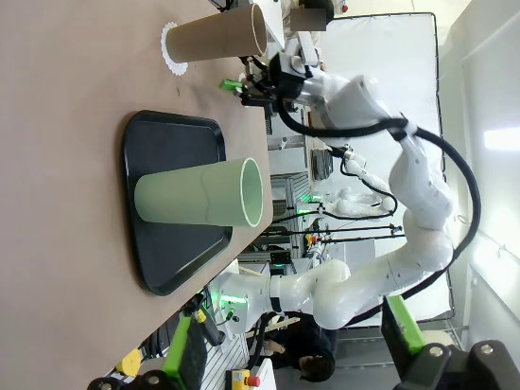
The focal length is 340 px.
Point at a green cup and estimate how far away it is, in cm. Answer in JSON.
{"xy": [198, 204], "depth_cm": 39.6}
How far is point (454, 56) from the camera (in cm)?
356.6
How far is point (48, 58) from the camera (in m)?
0.266
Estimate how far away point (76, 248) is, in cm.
30.9
